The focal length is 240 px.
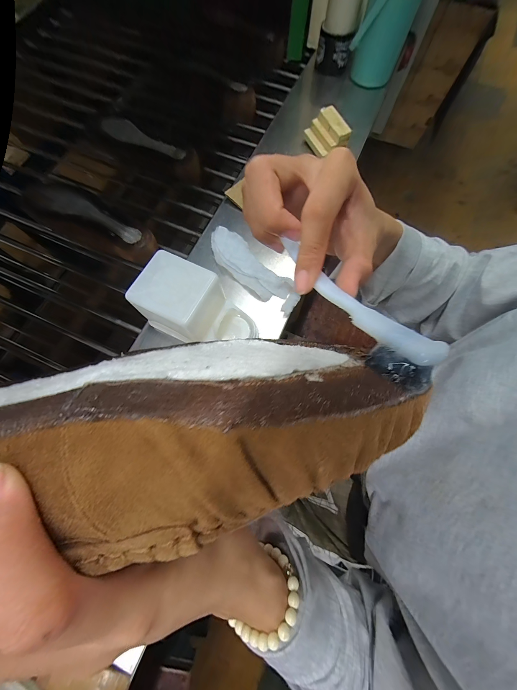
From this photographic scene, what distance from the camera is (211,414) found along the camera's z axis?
0.073m

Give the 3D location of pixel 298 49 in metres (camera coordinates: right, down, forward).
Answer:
(0.120, -0.876, 0.704)

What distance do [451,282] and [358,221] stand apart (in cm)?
20.3

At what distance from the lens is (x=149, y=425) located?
0.234 feet

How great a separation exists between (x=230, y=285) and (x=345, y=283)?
0.351 m

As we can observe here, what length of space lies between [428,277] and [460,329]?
87 mm

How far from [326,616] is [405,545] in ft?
0.258

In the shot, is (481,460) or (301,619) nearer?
(301,619)

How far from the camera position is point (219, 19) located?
2.300 feet

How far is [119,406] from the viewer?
0.082 m

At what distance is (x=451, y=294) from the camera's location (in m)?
0.284

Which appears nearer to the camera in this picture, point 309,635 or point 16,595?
point 16,595

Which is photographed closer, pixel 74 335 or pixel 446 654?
pixel 446 654

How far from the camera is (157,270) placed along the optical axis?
1.158 feet

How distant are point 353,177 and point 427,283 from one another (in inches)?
7.51

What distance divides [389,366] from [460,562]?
0.159 m

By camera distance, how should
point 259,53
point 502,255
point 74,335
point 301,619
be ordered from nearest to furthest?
point 301,619, point 502,255, point 74,335, point 259,53

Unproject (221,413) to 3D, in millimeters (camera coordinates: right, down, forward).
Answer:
(-11, 21, 73)

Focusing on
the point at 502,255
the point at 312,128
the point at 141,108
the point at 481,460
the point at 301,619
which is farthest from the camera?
the point at 141,108

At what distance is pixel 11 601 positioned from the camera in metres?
0.061

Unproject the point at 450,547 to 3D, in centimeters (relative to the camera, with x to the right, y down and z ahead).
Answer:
(12.8, 13.5, 15.9)

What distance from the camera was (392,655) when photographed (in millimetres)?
166

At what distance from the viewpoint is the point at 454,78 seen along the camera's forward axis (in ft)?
4.355
